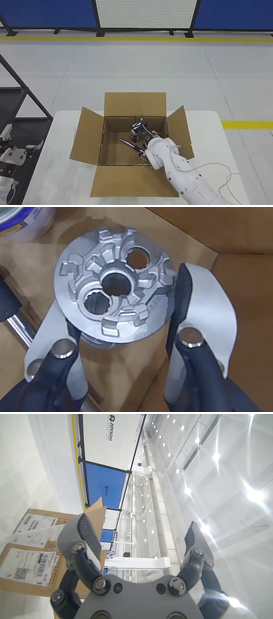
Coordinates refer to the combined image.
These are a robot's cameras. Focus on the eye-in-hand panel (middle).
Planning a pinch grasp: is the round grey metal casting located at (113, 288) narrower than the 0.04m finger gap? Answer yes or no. No.
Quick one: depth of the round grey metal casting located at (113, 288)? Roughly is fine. Looks like 0.11m.
